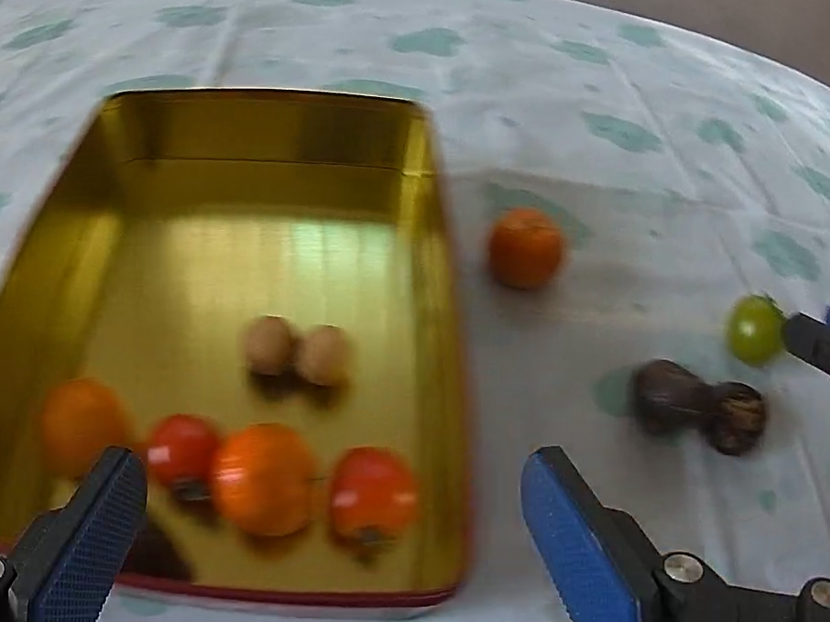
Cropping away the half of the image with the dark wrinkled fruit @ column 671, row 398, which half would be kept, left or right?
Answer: left
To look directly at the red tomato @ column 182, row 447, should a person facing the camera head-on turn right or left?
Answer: right
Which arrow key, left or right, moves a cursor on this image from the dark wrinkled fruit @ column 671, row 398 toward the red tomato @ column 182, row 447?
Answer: left
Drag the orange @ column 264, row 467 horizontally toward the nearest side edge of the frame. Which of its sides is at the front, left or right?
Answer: left
